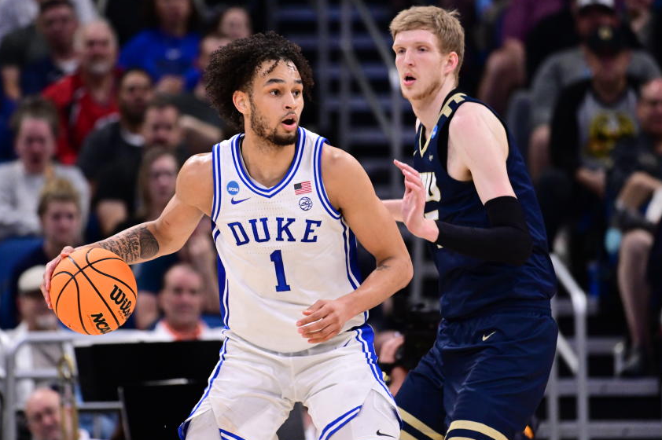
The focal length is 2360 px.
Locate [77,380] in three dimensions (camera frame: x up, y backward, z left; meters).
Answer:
(-0.95, -13.87, 1.49)

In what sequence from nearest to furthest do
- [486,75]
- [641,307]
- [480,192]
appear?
[480,192] < [641,307] < [486,75]

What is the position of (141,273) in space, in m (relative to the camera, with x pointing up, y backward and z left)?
(-0.39, -17.14, 1.37)

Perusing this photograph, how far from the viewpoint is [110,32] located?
19.8 m

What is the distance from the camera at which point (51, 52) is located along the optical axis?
21232 mm

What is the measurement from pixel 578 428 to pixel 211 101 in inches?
243

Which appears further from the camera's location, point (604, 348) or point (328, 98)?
point (328, 98)

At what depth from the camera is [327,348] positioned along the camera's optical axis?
8.96m

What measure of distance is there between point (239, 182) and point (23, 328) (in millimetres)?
7388

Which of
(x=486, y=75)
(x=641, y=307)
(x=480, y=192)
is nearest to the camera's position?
(x=480, y=192)

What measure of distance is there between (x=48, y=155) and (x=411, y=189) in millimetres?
10338

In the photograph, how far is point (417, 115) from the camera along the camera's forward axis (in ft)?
31.3

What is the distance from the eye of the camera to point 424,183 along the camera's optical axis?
927cm

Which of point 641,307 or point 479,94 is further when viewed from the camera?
point 479,94

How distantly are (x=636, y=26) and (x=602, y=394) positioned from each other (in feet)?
18.3

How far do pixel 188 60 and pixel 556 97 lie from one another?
372 centimetres

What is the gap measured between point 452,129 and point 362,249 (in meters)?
8.26

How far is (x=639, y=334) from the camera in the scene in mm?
16686

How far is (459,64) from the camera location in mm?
9617

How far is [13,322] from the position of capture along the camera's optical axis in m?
17.2

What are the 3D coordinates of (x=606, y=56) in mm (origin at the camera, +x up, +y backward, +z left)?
(1297, -18739, -2190)

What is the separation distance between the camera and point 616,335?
1803cm

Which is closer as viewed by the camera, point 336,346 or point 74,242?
point 336,346
